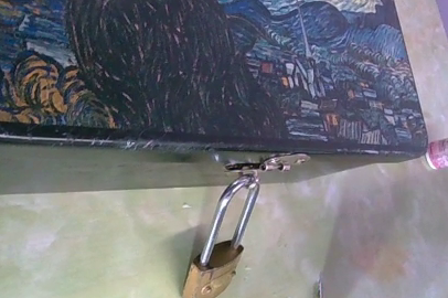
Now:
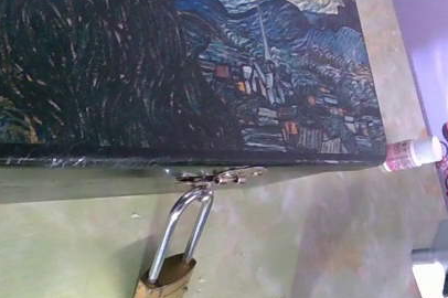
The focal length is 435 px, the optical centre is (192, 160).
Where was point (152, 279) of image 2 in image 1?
[204, 263]
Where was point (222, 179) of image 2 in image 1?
[268, 166]
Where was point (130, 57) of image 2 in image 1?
[187, 56]
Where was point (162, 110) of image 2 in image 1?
[215, 102]
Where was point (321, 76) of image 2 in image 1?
[360, 72]
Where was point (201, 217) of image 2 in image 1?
[248, 205]
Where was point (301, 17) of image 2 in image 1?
[340, 16]
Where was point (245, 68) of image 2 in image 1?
[288, 65]
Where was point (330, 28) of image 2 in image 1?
[368, 26]
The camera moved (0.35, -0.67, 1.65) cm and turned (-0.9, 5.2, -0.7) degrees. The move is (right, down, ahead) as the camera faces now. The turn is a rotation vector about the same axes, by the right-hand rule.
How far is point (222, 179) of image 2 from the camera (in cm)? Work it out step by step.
In image 1: (268, 166)
Lens distortion: small
With the camera's turn undone = (268, 166) rotated by (0.9, -5.2, 0.7) degrees = (228, 160)
Parallax in y = 160 − 179 = -19 px
Pixels from centre = 160 − 160 = 0 px
Depth = (focal length × move down − pixels from centre × move ahead) ÷ parallax = (435 × (-0.67) − 0 × 1.65) ÷ (-19) = (-291.45 − 0) ÷ (-19) = -291.45 ÷ (-19) = 15.3 cm
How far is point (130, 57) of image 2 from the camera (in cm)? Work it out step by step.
In image 1: (187, 56)
Lens distortion: small
With the camera's turn undone = (187, 56) rotated by (0.9, -5.2, 0.7) degrees = (149, 48)
Parallax in x = 149 − 130 = 19 px
Pixels from centre = 149 − 192 = -43 px
Depth = (focal length × move right − pixels from centre × move ahead) ÷ parallax = (435 × 0.35 − (-43) × 1.65) ÷ 19 = (152.25 − (-70.95)) ÷ 19 = 223.2 ÷ 19 = 11.7 cm
